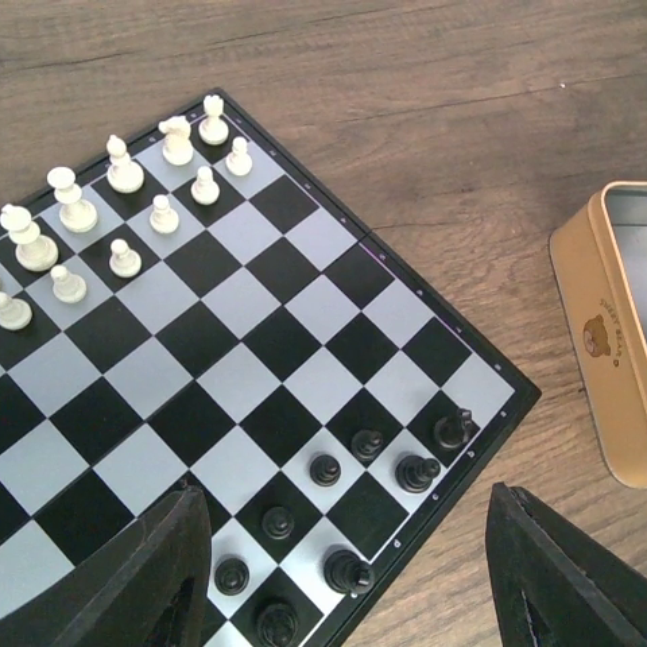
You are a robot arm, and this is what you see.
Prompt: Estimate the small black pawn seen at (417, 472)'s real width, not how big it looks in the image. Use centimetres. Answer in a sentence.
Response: To fit around the small black pawn seen at (417, 472), the fingers should spread 2.2 cm.

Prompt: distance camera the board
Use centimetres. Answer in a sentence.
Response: In camera coordinates, the board has a depth of 29.1 cm.

